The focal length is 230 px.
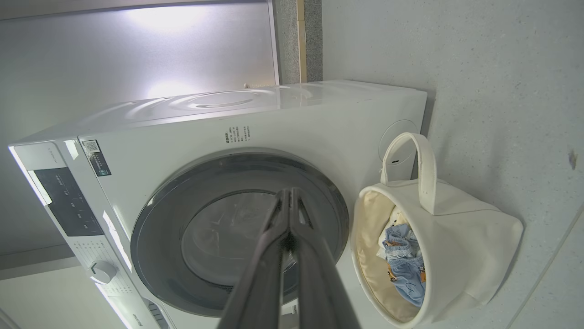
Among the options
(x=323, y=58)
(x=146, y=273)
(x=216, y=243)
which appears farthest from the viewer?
(x=323, y=58)

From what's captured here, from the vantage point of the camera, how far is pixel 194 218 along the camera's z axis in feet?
1.576

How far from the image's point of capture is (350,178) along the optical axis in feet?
1.743

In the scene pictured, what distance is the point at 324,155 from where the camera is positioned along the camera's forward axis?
48.7 cm

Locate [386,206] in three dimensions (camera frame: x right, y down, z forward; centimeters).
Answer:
(23.6, 10.6, 55.1)

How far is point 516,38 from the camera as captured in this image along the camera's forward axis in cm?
34.3

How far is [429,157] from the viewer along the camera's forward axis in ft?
1.138

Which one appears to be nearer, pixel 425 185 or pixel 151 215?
pixel 425 185

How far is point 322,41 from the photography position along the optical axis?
0.986 m

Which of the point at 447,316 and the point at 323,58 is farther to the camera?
the point at 323,58

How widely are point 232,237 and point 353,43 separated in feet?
2.548

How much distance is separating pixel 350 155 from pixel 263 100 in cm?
24.4

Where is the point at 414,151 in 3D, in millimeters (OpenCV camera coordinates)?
(307, -28, 550)

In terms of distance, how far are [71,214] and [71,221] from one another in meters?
0.019

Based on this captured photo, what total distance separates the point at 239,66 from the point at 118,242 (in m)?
1.068

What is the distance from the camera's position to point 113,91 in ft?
3.699

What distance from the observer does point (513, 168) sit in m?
0.376

